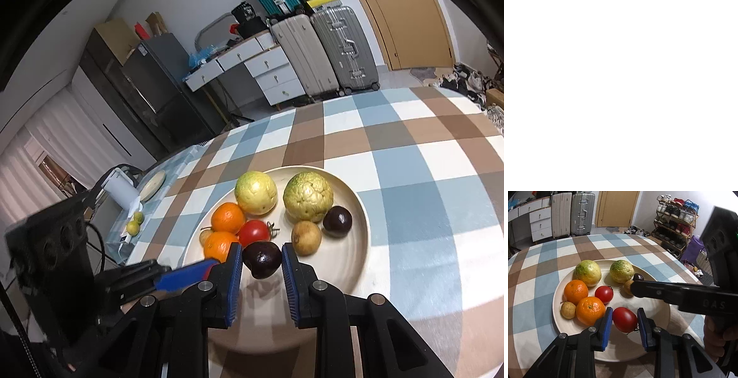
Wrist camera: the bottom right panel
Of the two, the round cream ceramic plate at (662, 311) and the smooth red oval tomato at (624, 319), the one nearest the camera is the smooth red oval tomato.
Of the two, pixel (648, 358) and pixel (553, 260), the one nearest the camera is pixel (648, 358).
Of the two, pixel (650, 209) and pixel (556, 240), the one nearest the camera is pixel (556, 240).
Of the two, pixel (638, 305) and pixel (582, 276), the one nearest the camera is pixel (582, 276).
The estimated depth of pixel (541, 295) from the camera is 14.9 cm.
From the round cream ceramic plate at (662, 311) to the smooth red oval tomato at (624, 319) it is 9.4 cm.
